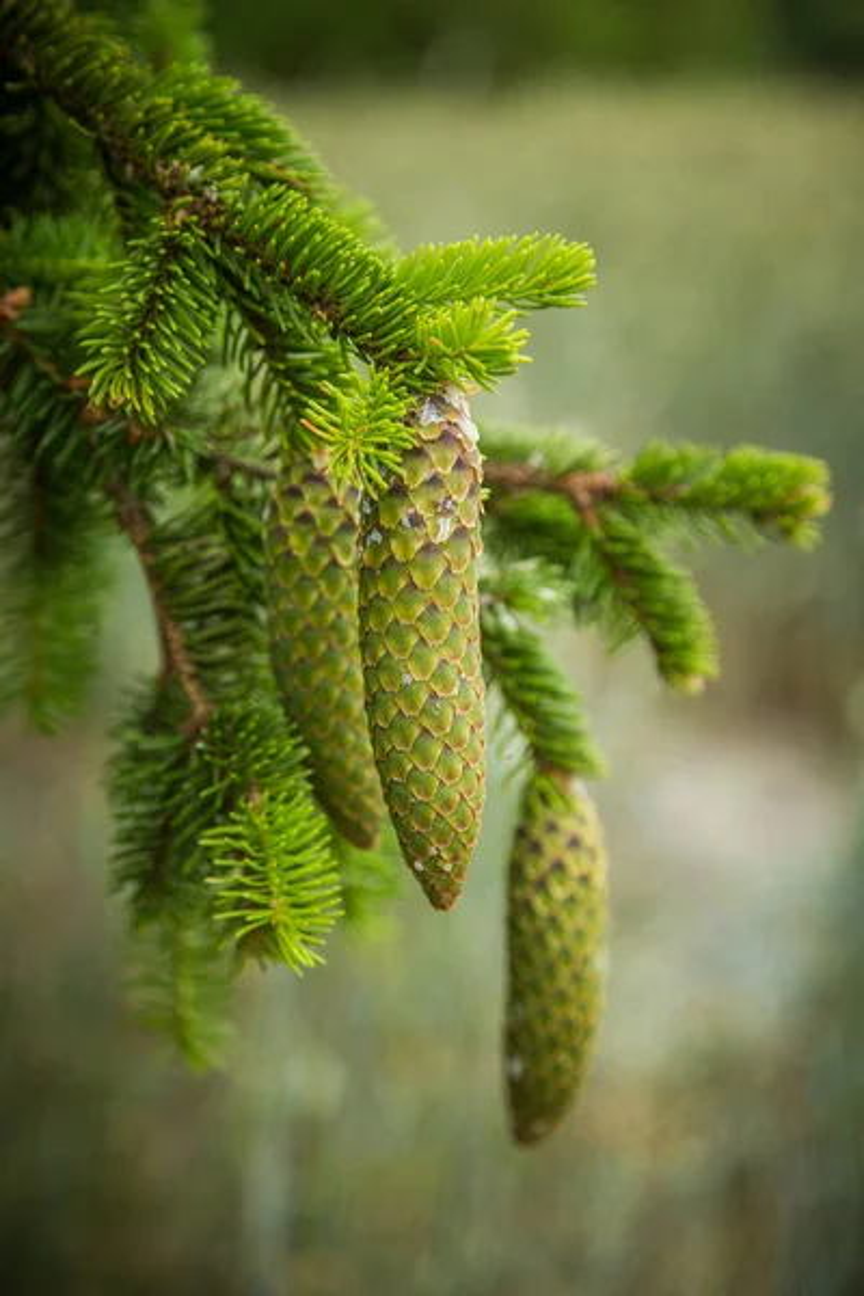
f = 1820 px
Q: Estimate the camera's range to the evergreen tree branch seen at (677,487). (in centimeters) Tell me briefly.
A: Depth: 51.3 centimeters.
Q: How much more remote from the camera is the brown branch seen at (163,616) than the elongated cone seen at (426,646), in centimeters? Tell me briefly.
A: Around 9.9 centimeters deeper.
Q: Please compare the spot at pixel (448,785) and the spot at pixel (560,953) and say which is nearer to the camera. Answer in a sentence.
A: The spot at pixel (448,785) is nearer the lens.
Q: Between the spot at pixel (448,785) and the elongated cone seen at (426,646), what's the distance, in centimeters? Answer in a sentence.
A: It comes to 2.9 centimeters.
